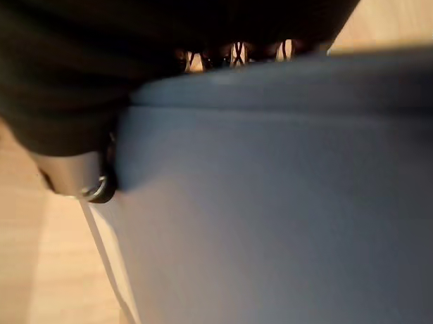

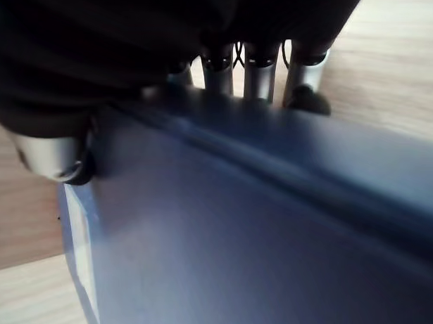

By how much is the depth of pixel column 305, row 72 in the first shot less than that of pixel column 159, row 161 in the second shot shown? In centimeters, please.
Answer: 2.2 cm
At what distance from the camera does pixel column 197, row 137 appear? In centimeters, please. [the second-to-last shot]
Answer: 6.5 cm
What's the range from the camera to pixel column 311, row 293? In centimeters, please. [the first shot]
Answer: 5.2 cm
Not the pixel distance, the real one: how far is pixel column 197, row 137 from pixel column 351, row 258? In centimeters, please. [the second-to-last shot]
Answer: 4.7 cm
